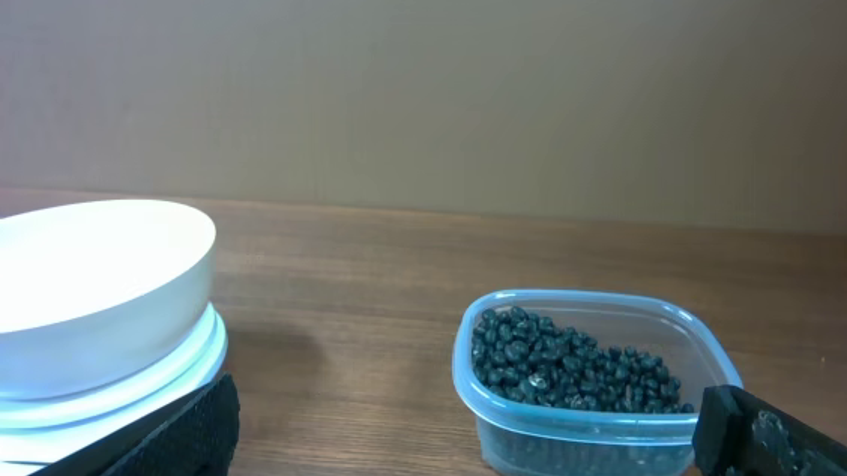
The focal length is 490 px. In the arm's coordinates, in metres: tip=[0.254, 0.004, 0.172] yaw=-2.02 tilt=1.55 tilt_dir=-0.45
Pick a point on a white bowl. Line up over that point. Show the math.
White bowl: pixel (105, 260)
Where the gripper would land: below the image
Gap right in the image ≈ -0.279 m
Gap up in the image ≈ 0.247 m
Image right, in the arm's axes = (cos(yaw), sin(yaw)) = (cos(-2.02), sin(-2.02)) = (-0.434, -0.901)
Image up, in the arm's axes = (-sin(yaw), cos(yaw)) = (0.901, -0.434)
Move = gap right * image right + gap up * image up = -0.279 * (-0.434, -0.901) + 0.247 * (0.901, -0.434) = (0.344, 0.144) m
Target = tip + move = (0.254, 0.004) + (0.344, 0.144) = (0.598, 0.148) m
Length of the move = sqrt(0.344^2 + 0.144^2) = 0.373 m
Lined up already (within 0.02 m)? 0.373 >= 0.02, so no
